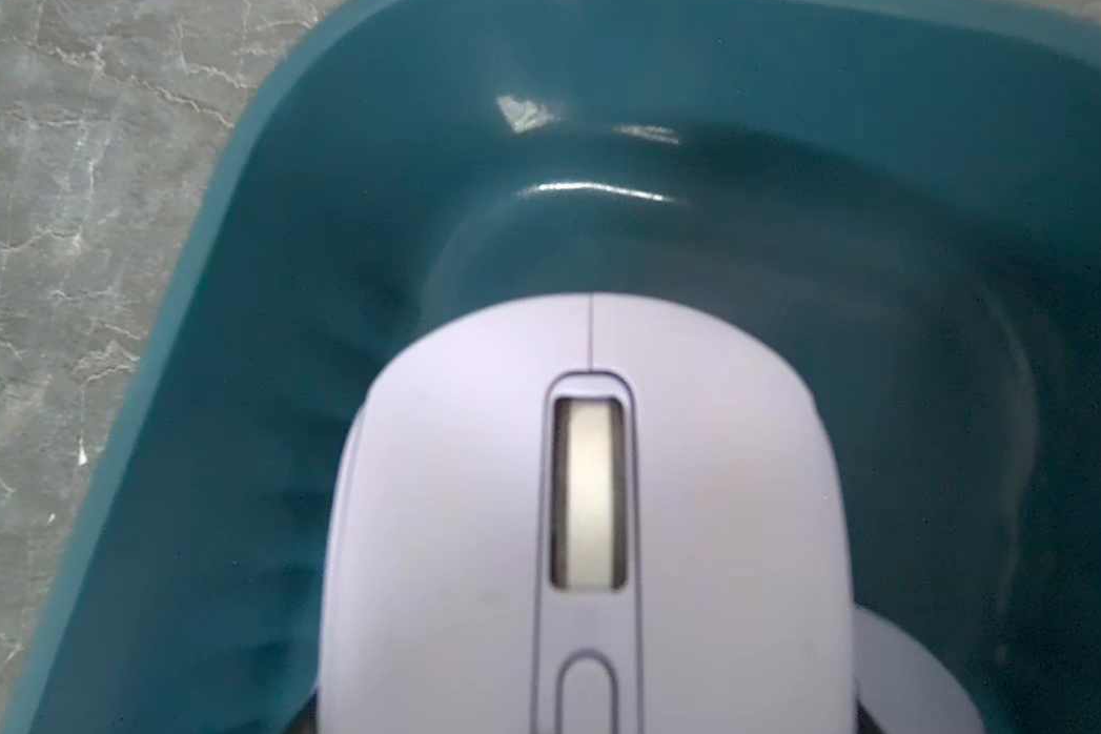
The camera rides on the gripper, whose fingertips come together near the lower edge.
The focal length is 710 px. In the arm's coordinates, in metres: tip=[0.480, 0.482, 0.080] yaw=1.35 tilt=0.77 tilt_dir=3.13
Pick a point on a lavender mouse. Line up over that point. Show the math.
Lavender mouse: pixel (586, 595)
Going straight down, the gripper lands at: (594, 702)
Gap right in the picture ≈ 0.006 m
Gap up in the picture ≈ 0.016 m
Picture right, in the arm's axes = (cos(yaw), sin(yaw)) = (cos(1.35), sin(1.35)) = (0.219, 0.976)
Picture up, in the arm's axes = (-sin(yaw), cos(yaw)) = (-0.976, 0.219)
Move = gap right × picture right + gap up × picture up = 0.006 × (0.219, 0.976) + 0.016 × (-0.976, 0.219) = (-0.014, 0.009) m
Target = tip + move = (0.480, 0.482) + (-0.014, 0.009) = (0.466, 0.491) m
Length of the move = √((-0.014)² + 0.009²) = 0.017 m
Lined up to begin with (within 0.02 m)? 0.017 < 0.02, so yes
